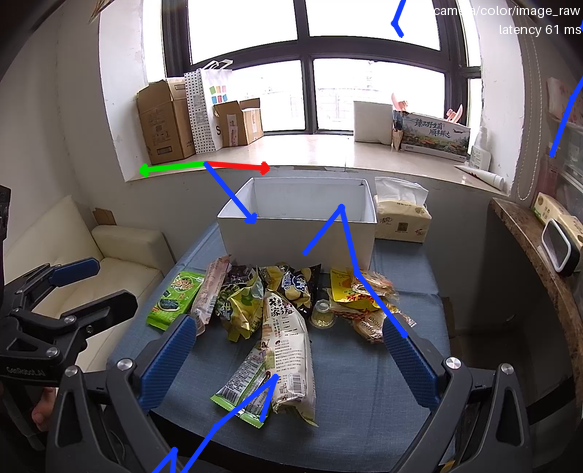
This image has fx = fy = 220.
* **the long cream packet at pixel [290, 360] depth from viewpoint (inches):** 9.5
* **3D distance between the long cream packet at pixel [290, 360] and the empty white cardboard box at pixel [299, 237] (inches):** 8.4
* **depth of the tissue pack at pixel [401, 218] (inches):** 17.8
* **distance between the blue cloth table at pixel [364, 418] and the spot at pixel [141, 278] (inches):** 39.1
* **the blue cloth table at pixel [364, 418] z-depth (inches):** 8.5
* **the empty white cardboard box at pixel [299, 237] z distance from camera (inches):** 15.3
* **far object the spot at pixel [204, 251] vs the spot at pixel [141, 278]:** spot at pixel [141, 278]
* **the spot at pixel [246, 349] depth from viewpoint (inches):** 12.5
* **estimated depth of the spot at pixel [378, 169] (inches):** 21.1
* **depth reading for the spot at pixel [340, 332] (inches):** 12.9
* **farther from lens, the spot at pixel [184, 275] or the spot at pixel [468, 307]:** spot at pixel [468, 307]
